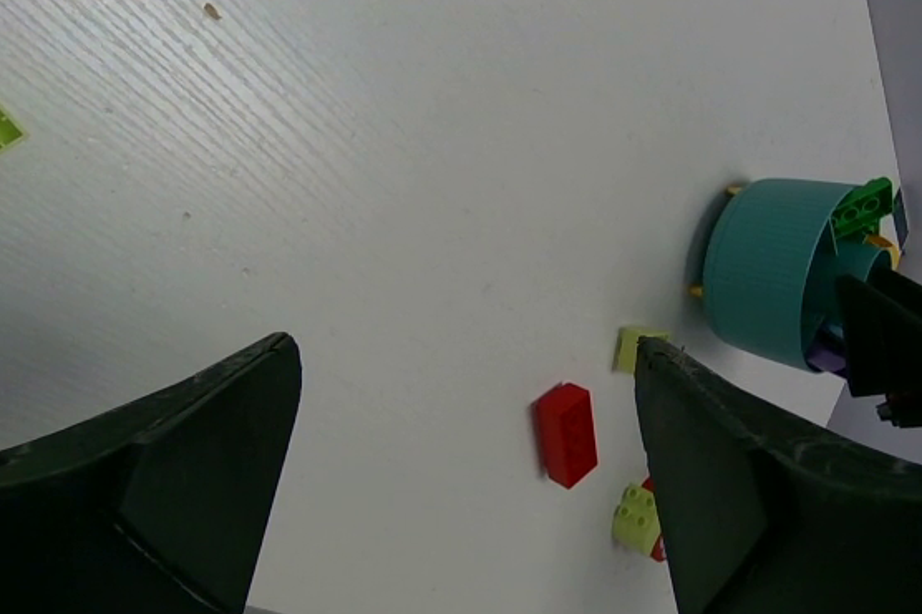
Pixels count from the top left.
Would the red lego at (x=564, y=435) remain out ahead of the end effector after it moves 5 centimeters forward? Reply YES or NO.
YES
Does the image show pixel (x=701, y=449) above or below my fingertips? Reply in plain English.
Pixel (x=701, y=449) appears below the fingertips in the image.
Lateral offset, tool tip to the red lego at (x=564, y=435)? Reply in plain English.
Lining my fingers up with the red lego at (x=564, y=435) takes a sideways move of 5.4 centimeters to the right.
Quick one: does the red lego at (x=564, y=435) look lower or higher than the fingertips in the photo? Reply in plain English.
In the photo, the red lego at (x=564, y=435) appears lower than the fingertips.
